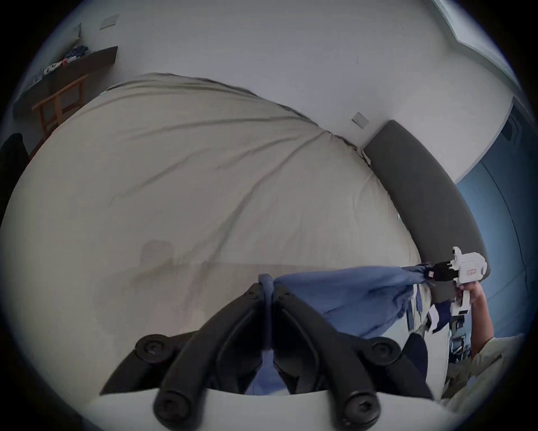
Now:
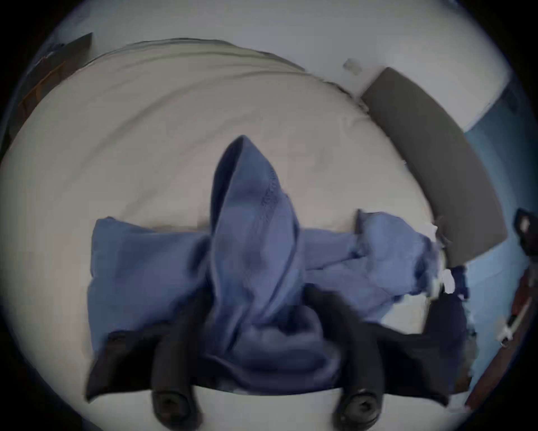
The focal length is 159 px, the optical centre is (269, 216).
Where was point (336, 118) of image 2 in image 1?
[344, 197]
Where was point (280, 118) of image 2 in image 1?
[309, 214]
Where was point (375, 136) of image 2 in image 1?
[372, 203]
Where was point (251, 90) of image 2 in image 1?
[287, 175]
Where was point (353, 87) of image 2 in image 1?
[358, 140]
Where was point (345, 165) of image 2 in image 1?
[345, 251]
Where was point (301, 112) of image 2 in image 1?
[321, 201]
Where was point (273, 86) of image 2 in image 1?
[300, 164]
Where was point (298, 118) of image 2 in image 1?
[319, 210]
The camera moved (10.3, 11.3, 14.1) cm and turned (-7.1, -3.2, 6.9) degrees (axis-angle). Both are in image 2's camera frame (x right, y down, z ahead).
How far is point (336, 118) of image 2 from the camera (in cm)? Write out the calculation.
Same point in image 1: (344, 197)
Lens distortion: too large to triangulate
Estimated depth ≈ 39.2 cm
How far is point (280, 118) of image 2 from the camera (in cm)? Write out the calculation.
Same point in image 1: (309, 214)
Lens distortion: too large to triangulate
Estimated depth ≈ 26.2 cm
